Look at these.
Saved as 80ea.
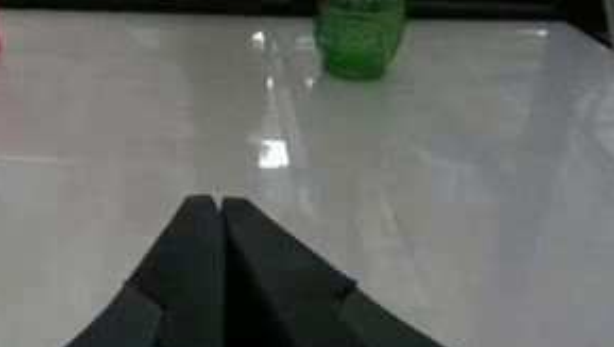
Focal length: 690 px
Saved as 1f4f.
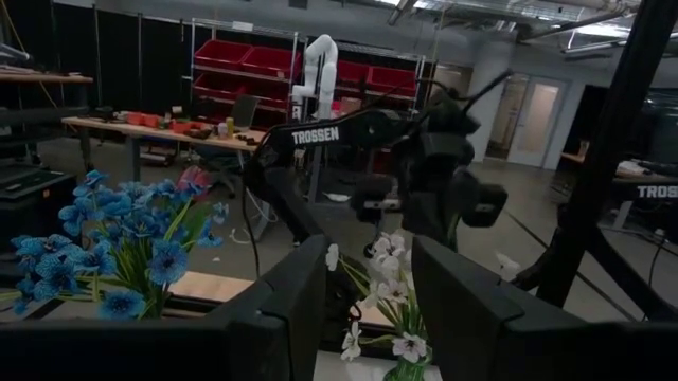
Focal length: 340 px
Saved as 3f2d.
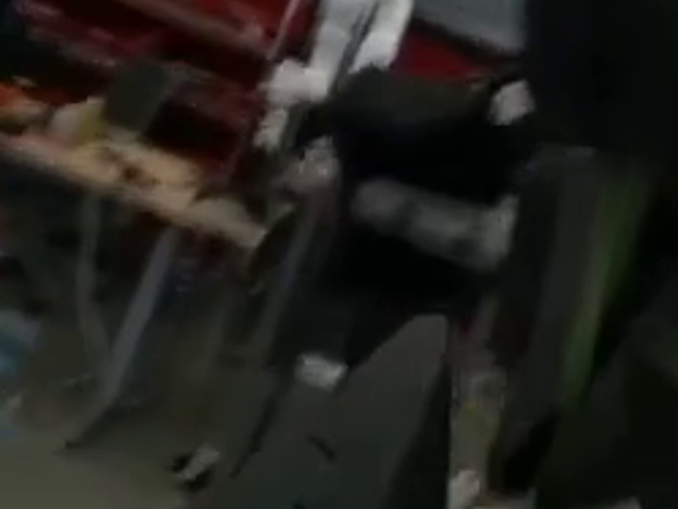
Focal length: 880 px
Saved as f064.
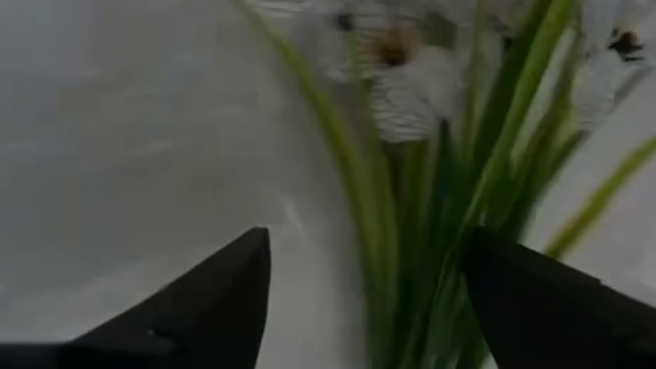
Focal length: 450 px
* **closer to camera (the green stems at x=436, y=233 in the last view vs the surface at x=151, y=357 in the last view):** The surface at x=151, y=357 in the last view.
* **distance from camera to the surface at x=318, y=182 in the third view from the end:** 317.4 cm.
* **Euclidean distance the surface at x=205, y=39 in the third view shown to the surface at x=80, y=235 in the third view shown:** 96.6 cm.
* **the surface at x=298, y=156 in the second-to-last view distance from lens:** 266.0 cm.
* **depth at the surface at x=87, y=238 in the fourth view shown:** 11.5 cm.
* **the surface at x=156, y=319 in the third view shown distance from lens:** 314.1 cm.
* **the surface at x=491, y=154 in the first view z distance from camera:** 51.0 cm.
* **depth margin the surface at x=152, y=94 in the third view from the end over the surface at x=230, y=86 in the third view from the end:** 65.6 cm.
